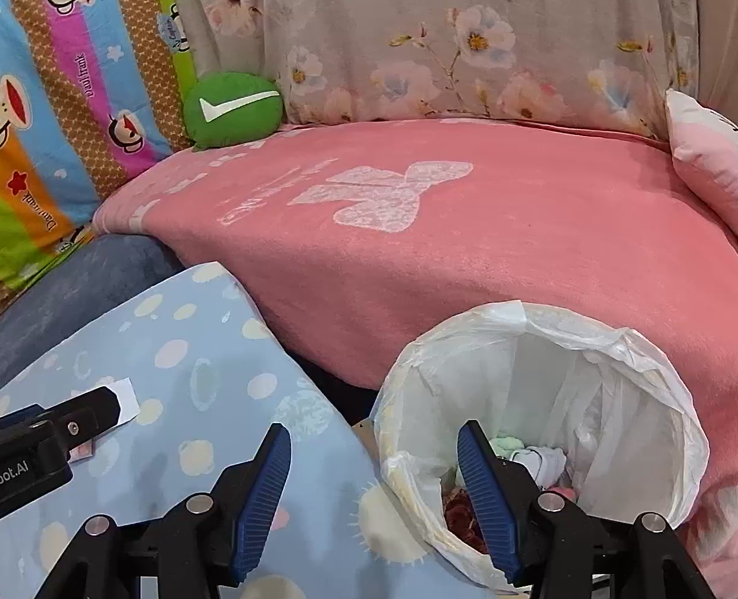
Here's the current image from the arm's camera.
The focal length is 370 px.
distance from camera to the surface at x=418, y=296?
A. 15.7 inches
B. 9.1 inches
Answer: A. 15.7 inches
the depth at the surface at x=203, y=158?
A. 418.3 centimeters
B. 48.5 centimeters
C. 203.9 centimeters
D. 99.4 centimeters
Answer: D. 99.4 centimeters
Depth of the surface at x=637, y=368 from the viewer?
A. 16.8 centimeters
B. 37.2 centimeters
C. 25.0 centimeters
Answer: C. 25.0 centimeters
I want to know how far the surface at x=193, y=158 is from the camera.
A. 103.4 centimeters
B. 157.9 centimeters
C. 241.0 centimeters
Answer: A. 103.4 centimeters
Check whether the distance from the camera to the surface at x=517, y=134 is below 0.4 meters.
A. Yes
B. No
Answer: B. No
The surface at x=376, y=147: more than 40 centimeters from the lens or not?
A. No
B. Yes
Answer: B. Yes
